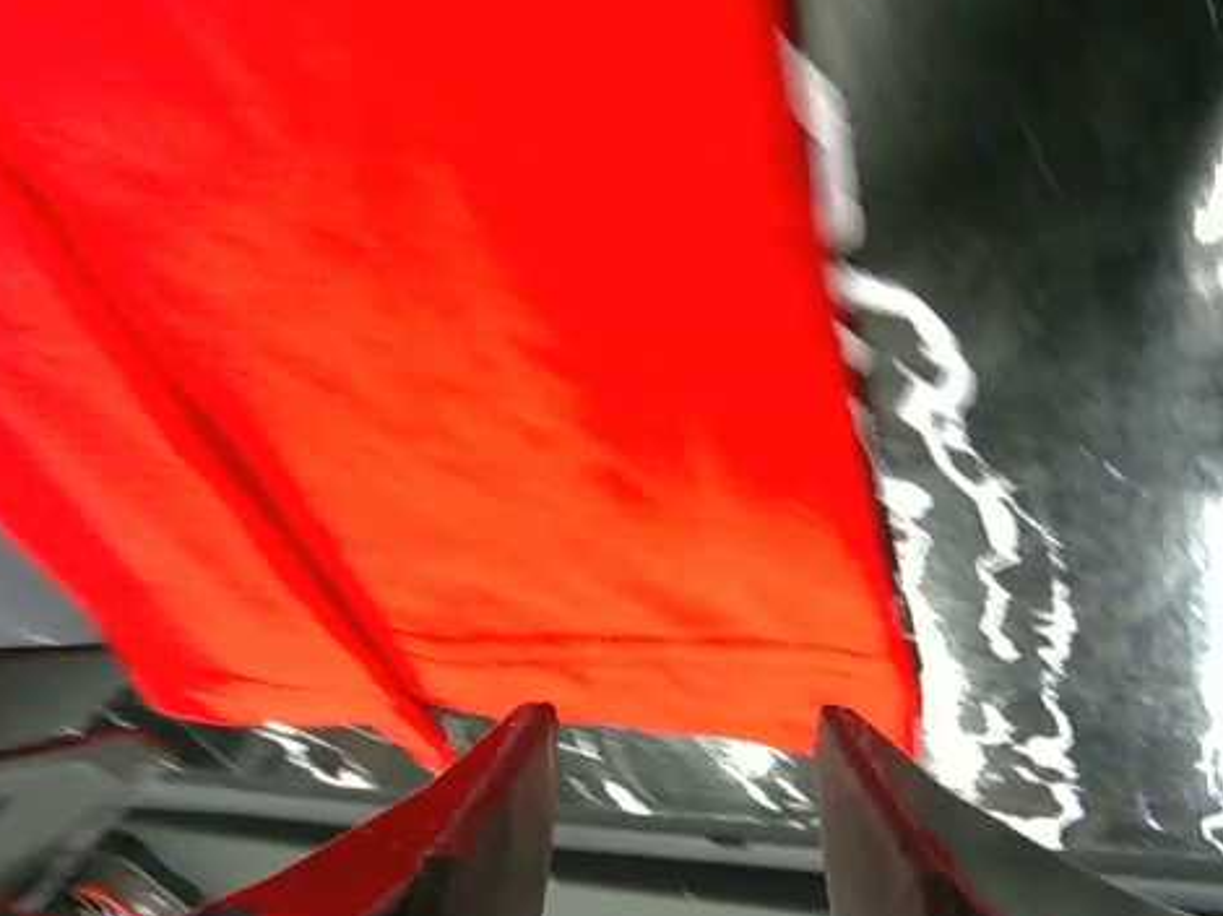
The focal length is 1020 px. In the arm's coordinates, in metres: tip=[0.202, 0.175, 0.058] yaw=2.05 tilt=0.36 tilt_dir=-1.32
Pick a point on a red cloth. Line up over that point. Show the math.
Red cloth: pixel (357, 308)
Going straight down, the gripper lands at: (772, 529)
Error right in the image ~ -0.074 m
Error up in the image ~ 0.031 m
Image right, in the arm's axes = (cos(yaw), sin(yaw)) = (cos(2.05), sin(2.05)) = (-0.461, 0.887)
Image up, in the arm's axes = (-sin(yaw), cos(yaw)) = (-0.887, -0.461)
Move = error right * image right + error up * image up = -0.074 * (-0.461, 0.887) + 0.031 * (-0.887, -0.461) = (0.007, -0.080) m
New position = tip + move = (0.202, 0.175) + (0.007, -0.080) = (0.209, 0.095) m
Length of the move = sqrt(0.007**2 + (-0.080)**2) = 0.080 m
Already lined up (within 0.02 m)? 0.080 >= 0.02, so no
